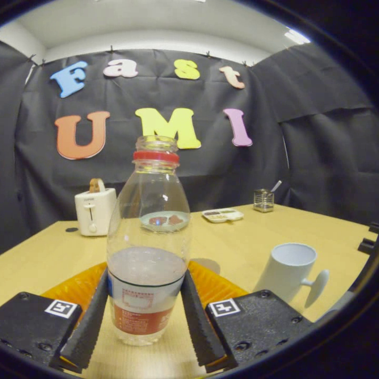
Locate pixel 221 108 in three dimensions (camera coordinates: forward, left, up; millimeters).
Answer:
(1003, -240, 593)

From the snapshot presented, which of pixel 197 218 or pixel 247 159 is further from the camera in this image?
pixel 247 159

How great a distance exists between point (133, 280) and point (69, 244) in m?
0.455

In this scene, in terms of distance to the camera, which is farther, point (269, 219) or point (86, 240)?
point (269, 219)

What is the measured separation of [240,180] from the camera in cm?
100.8

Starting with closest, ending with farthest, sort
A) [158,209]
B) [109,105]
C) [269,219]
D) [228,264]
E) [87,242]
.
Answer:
[158,209] → [228,264] → [87,242] → [269,219] → [109,105]

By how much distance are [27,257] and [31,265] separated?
0.061 metres

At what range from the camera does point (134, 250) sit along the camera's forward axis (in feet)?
0.310

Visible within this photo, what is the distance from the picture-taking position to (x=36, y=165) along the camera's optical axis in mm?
610

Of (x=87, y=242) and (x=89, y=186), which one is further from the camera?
(x=89, y=186)

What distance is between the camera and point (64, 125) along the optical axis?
26.84 inches

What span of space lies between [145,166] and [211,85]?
48.68 inches

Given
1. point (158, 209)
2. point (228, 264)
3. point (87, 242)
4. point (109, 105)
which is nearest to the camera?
point (158, 209)

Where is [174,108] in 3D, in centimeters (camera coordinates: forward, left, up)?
(89.8, 5.8, 53.4)

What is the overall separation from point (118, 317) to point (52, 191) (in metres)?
0.836

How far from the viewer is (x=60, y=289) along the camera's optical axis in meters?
0.068

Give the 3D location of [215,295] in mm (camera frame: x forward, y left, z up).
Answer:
(90, -22, -75)

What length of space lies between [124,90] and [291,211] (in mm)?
1130

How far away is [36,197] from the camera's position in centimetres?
62.6

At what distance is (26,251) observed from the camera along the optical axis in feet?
0.949

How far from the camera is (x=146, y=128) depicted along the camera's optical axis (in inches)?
32.88

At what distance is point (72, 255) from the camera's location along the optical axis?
1.085ft

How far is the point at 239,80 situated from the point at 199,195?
114.5 centimetres
